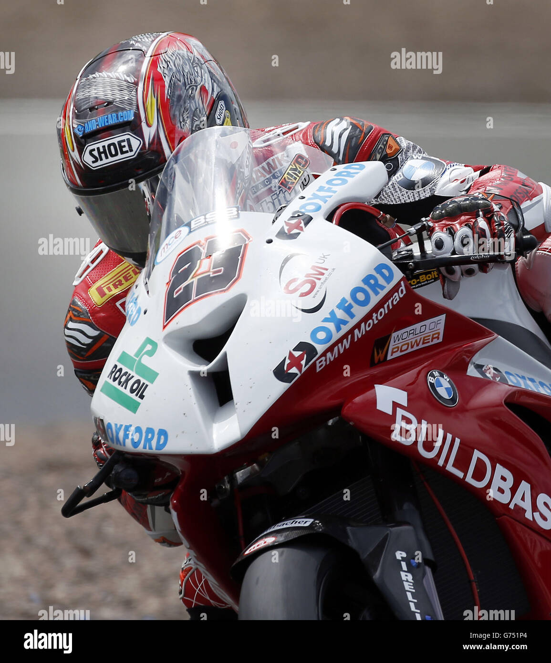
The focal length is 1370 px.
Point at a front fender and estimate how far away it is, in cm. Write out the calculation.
Position in the image: (371, 551)
Edge pixels: (268, 529), (433, 583)
Apparent size = √((433 − 268)² + (583 − 529)²) = 174 px
Real size ≈ 20.0 cm
Distance from the camera = focal length × real size ÷ apparent size = 1370 × 20.0 ÷ 174 = 157.5 cm
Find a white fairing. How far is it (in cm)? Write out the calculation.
Position in the image: (256, 307)
Edge pixels: (108, 440), (384, 183)
Apparent size = √((384 − 108)² + (440 − 183)²) = 377 px
Real size ≈ 45.4 cm
Distance from the camera = focal length × real size ÷ apparent size = 1370 × 45.4 ÷ 377 = 165.0 cm
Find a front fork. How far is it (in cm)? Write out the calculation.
Position in the image: (404, 512)
Edge pixels: (382, 445), (433, 618)
Apparent size = √((433 − 382)² + (618 − 445)²) = 180 px
Real size ≈ 21.6 cm
Distance from the camera = focal length × real size ÷ apparent size = 1370 × 21.6 ÷ 180 = 164.4 cm
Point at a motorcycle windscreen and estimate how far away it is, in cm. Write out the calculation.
Position in the image: (227, 181)
Edge pixels: (151, 217), (314, 148)
Apparent size = √((314 − 151)² + (217 − 148)²) = 177 px
Real size ≈ 24.5 cm
Distance from the camera = focal length × real size ÷ apparent size = 1370 × 24.5 ÷ 177 = 189.6 cm
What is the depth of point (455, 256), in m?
1.711
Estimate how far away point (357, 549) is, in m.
1.565
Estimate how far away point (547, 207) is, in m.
2.087
